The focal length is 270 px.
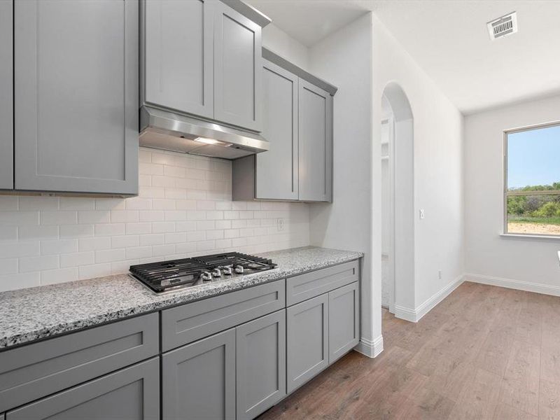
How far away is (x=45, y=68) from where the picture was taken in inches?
46.4

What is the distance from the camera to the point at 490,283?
16.3ft

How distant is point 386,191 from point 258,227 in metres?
4.96

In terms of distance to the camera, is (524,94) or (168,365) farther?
(524,94)

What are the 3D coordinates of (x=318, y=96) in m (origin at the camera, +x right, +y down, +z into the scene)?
(0.36, -1.10, 2.65)

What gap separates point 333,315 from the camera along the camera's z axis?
88.3 inches

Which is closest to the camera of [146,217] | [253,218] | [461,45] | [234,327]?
[234,327]

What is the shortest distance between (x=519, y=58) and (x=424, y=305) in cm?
318

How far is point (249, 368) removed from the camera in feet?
5.24

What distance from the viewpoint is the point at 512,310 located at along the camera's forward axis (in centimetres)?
377

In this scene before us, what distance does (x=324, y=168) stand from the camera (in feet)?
8.91

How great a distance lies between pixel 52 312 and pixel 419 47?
3.89 meters

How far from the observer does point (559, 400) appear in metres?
2.02

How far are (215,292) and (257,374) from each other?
2.12 feet

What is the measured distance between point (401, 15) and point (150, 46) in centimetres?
235

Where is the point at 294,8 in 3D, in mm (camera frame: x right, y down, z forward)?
(125, -1821, 2466)

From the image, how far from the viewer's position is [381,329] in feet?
9.03

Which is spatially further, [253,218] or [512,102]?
[512,102]

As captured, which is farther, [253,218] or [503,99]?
[503,99]

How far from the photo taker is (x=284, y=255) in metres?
2.46

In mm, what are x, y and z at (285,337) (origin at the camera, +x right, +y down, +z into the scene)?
(32, 848, 1819)

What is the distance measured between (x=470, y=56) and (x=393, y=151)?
1359 millimetres

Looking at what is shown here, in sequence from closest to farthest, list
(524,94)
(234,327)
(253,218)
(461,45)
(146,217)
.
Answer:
(234,327), (146,217), (253,218), (461,45), (524,94)
